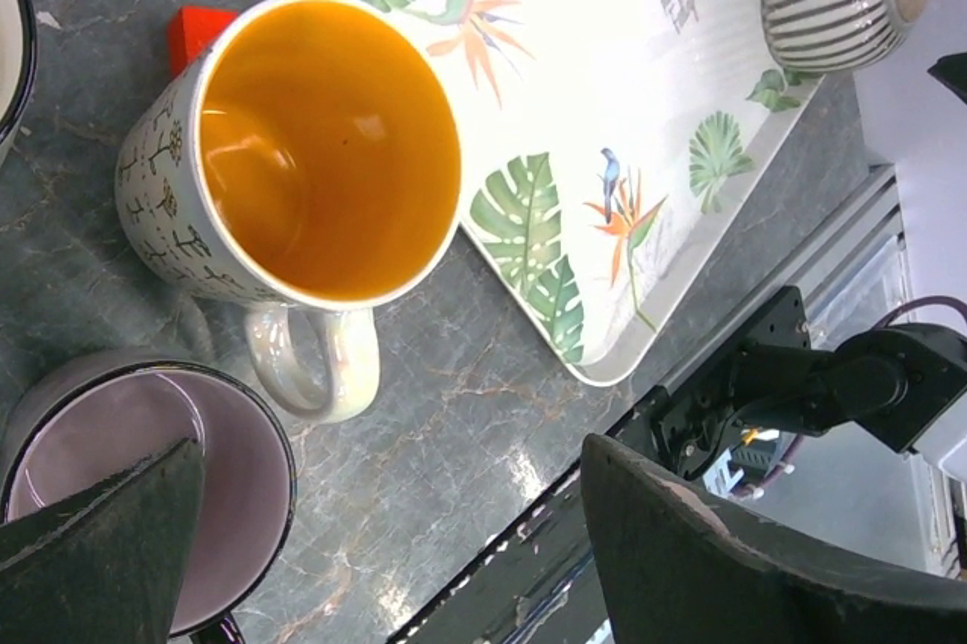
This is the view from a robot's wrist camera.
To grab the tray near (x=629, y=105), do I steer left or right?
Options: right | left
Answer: right
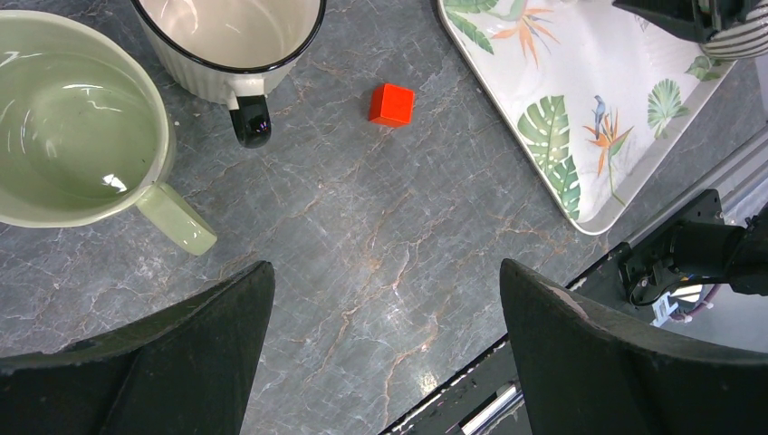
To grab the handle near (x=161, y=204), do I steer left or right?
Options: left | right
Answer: left
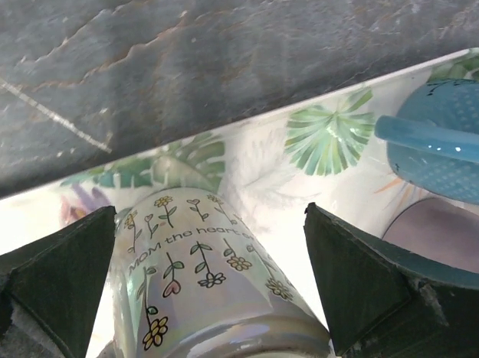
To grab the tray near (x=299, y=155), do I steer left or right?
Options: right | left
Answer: right
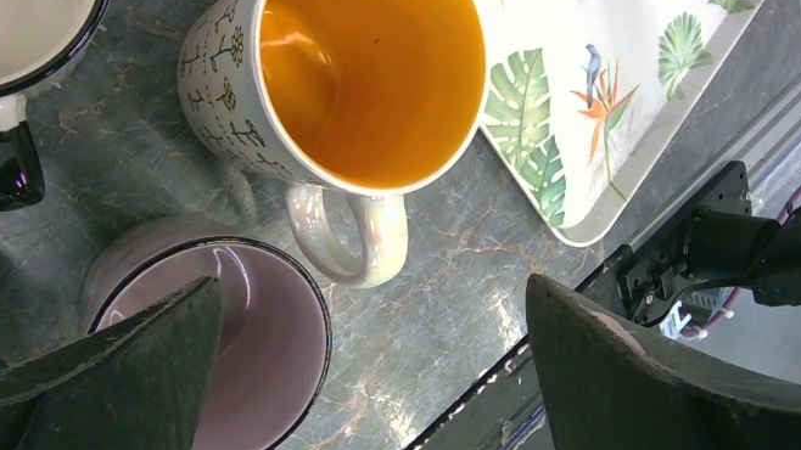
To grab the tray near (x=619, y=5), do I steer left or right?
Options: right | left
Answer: right
